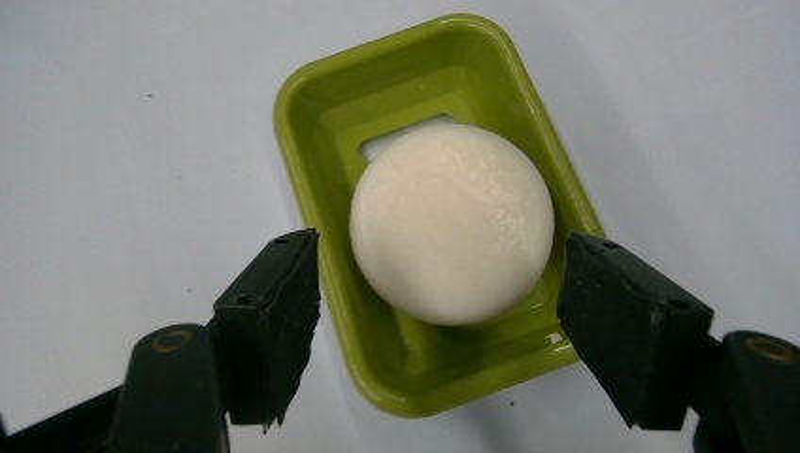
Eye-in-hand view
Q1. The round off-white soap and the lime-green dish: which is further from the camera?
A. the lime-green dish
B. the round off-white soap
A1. A.

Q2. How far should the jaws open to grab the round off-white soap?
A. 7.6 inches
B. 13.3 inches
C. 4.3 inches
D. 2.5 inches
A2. D.

